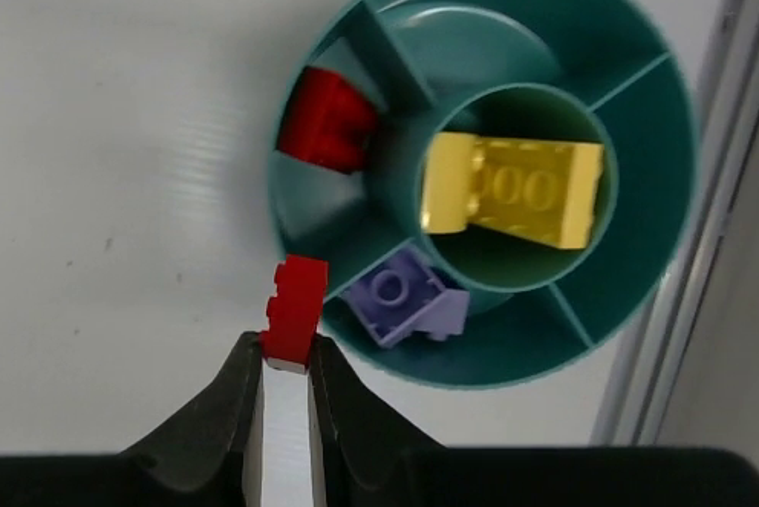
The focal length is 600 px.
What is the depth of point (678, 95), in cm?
20.0
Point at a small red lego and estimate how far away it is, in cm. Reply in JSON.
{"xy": [328, 126], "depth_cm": 20.6}
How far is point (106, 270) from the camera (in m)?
0.30
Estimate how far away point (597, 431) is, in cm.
33.4
